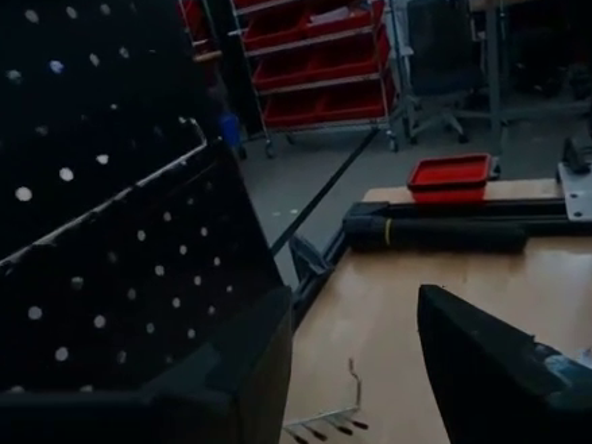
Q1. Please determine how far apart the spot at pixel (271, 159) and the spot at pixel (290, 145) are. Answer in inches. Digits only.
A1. 12.8

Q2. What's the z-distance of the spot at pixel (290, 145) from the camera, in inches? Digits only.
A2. 167.3

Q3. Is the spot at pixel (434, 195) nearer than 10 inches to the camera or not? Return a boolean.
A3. False

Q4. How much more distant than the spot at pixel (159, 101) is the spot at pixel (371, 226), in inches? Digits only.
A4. 8.5

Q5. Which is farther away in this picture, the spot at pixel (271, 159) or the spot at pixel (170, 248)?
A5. spot at pixel (271, 159)

